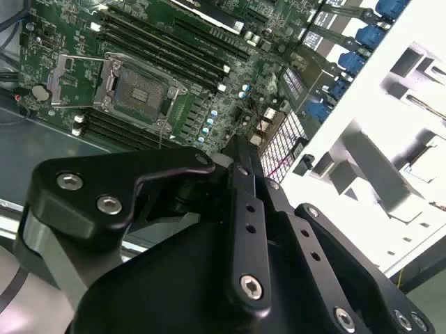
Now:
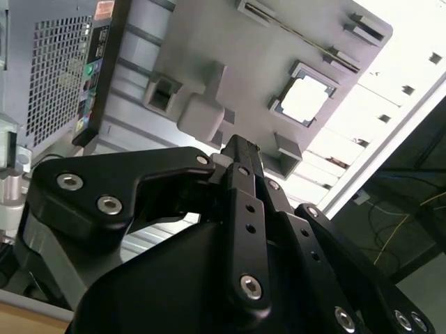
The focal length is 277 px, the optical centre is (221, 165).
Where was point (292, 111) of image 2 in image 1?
[419, 171]
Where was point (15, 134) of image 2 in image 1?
hidden
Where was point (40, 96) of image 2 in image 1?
hidden
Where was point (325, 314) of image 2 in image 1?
on the gripper
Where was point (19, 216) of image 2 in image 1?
hidden
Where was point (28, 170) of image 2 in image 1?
hidden
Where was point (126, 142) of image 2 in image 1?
hidden
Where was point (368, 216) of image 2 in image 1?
hidden
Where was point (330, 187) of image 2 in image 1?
[429, 226]
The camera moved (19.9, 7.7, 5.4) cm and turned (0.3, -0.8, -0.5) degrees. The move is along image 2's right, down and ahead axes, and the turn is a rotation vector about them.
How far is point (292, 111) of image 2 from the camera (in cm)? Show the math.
Same point in image 1: (419, 171)
Lens distortion: small
Without the rotation = (419, 171) rotated by (-0.3, 0.8, 0.5) degrees = (425, 174)
Parallax in x = 425 - 292 = 133 px
Pixels from centre = 425 - 221 = 204 px
Depth = (focal length * move right - pixels from centre * move ahead) / parallax = (277 * 19.9 - 204 * 5.4) / 133 = (5512.3 - 1101.6) / 133 = 4410.7 / 133 = 33.2 cm
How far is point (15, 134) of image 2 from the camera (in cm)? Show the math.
Same point in image 1: hidden, so can't triangulate
Depth by eye: about 20.8 cm
